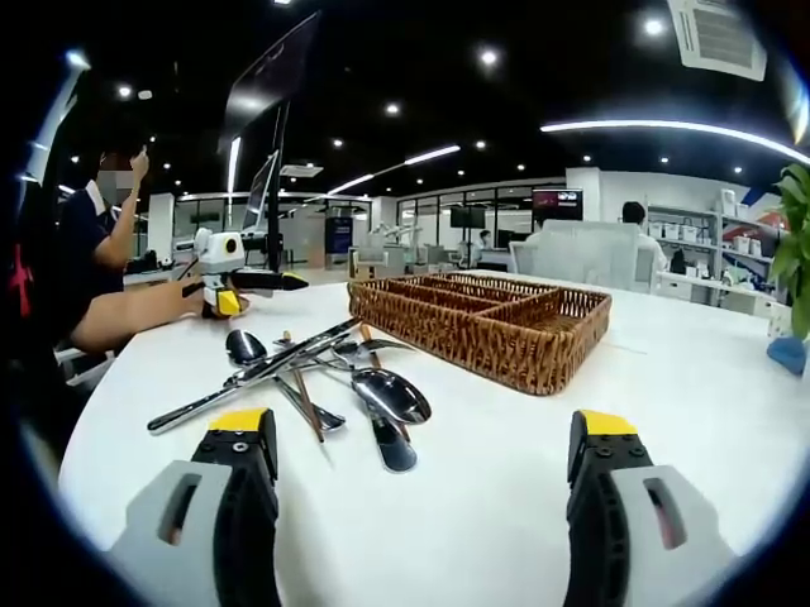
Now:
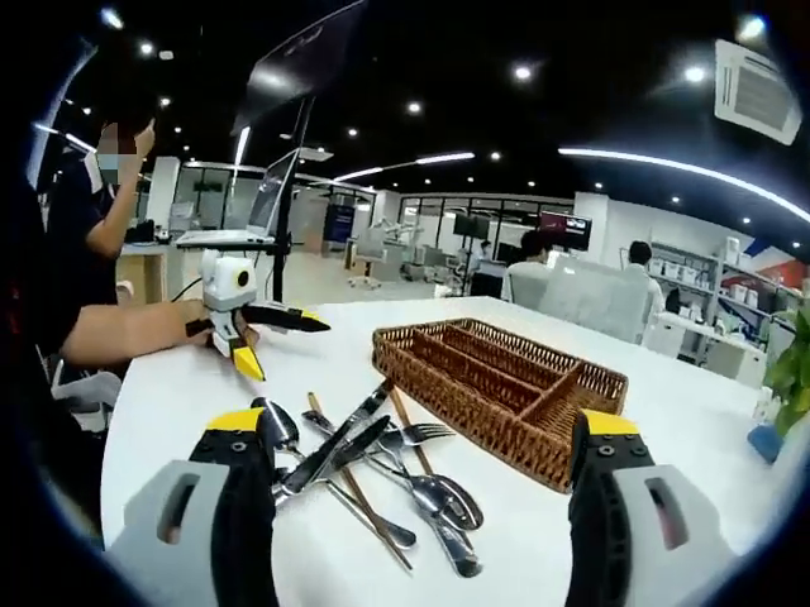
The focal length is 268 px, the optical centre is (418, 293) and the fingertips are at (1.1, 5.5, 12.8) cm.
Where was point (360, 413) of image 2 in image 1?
[324, 335]
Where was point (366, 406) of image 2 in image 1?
[332, 330]
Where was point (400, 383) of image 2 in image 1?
[371, 321]
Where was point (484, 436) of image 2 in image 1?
[443, 346]
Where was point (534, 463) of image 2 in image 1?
[494, 362]
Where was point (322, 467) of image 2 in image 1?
[274, 366]
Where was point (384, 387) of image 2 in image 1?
[352, 321]
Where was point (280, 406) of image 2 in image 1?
[253, 335]
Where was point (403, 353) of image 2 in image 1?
[369, 289]
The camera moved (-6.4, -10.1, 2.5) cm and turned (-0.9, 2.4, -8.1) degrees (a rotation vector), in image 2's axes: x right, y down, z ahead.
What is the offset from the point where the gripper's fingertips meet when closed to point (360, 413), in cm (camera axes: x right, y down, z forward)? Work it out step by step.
Match in image 1: (324, 335)
Lens distortion: too large to triangulate
Depth by eye ~ 26.0 cm
Right of the camera ~ -6.2 cm
Down from the camera ~ 12.8 cm
Offset = (right, down, depth) - fingertips = (-6.2, 12.8, 26.0) - (1.1, 5.5, 12.8) = (-7.3, 7.3, 13.2) cm
Between the fingers? no
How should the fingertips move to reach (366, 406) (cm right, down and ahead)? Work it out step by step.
Match in image 1: (332, 330)
Lens distortion: too large to triangulate
Depth by eye ~ 27.4 cm
Right of the camera ~ -5.8 cm
Down from the camera ~ 12.5 cm
Offset = (right, down, depth) - fingertips = (-5.8, 12.5, 27.4) - (1.1, 5.5, 12.8) = (-6.9, 7.0, 14.6) cm
Between the fingers? no
